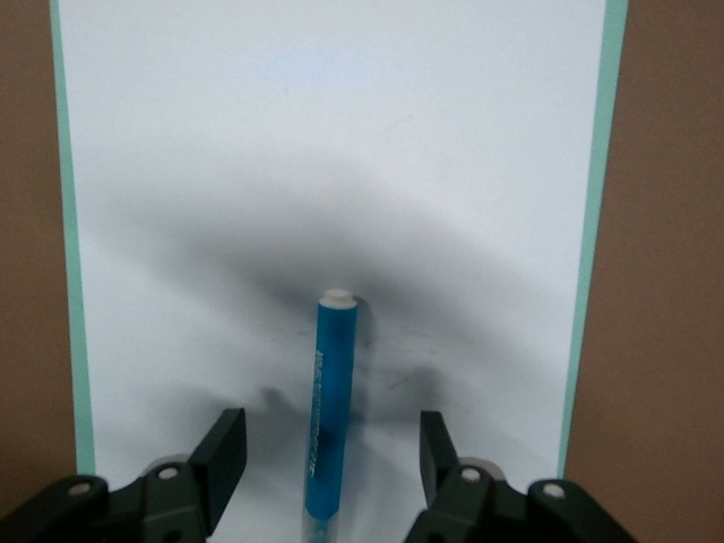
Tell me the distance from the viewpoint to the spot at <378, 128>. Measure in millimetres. 175
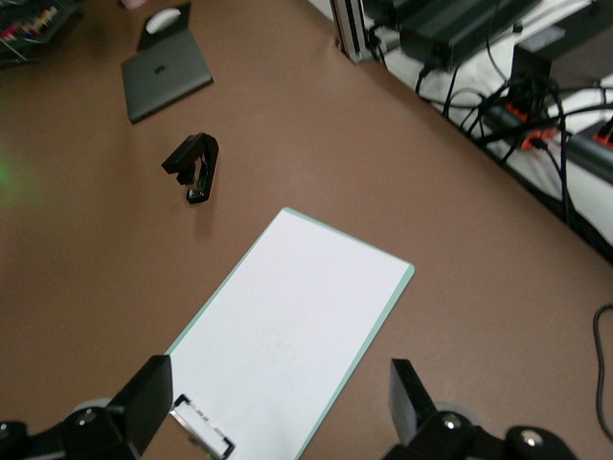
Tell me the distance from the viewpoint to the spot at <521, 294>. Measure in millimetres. 402
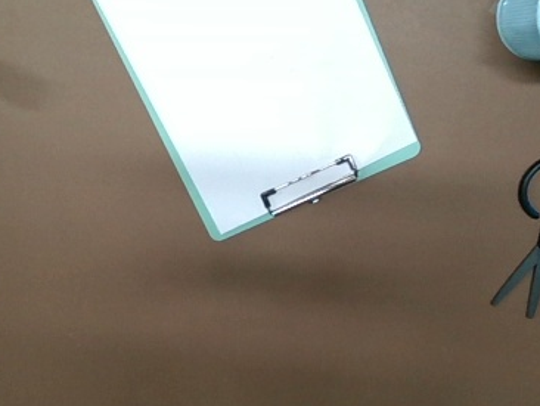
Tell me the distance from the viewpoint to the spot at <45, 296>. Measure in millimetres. 604
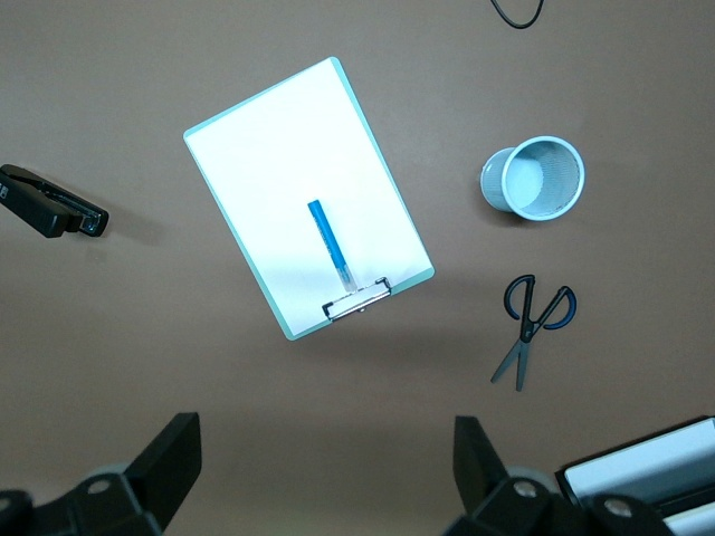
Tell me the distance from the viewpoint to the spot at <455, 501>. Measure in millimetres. 630
